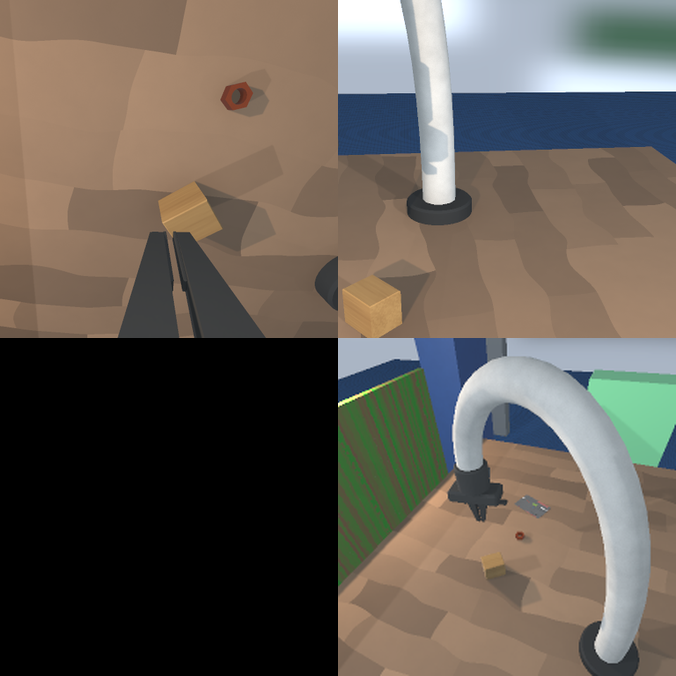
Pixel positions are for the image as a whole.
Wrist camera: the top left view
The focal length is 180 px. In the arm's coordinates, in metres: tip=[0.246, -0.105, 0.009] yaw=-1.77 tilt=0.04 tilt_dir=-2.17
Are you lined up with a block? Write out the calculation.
Block: pixel (188, 212)
Going straight down, the gripper lands at: (153, 162)
Error right in the image: about 0.028 m
Error up in the image: about -0.032 m
Image right, in the arm's axes = (cos(yaw), sin(yaw)) = (cos(-1.77), sin(-1.77)) = (-0.198, -0.980)
Image up, in the arm's axes = (-sin(yaw), cos(yaw)) = (0.980, -0.198)
Move = error right * image right + error up * image up = 0.028 * (-0.198, -0.980) + (-0.032) * (0.980, -0.198) = (-0.037, -0.021) m
New position = tip + move = (0.246, -0.105) + (-0.037, -0.021) = (0.209, -0.126) m
Distance to move = sqrt((-0.037)^2 + (-0.021)^2) = 0.043 m
Lined up (within 0.02 m)? 0.043 >= 0.02, so no
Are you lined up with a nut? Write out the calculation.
Nut: pixel (243, 96)
Going straight down, the gripper lands at: (153, 162)
Error right in the image: about 0.074 m
Error up in the image: about 0.059 m
Image right, in the arm's axes = (cos(yaw), sin(yaw)) = (cos(-1.77), sin(-1.77)) = (-0.198, -0.980)
Image up, in the arm's axes = (-sin(yaw), cos(yaw)) = (0.980, -0.198)
Move = error right * image right + error up * image up = 0.074 * (-0.198, -0.980) + 0.059 * (0.980, -0.198) = (0.043, -0.084) m
New position = tip + move = (0.246, -0.105) + (0.043, -0.084) = (0.289, -0.189) m
Distance to move = sqrt(0.043^2 + (-0.084)^2) = 0.094 m
Lined up (within 0.02 m)? 0.094 >= 0.02, so no
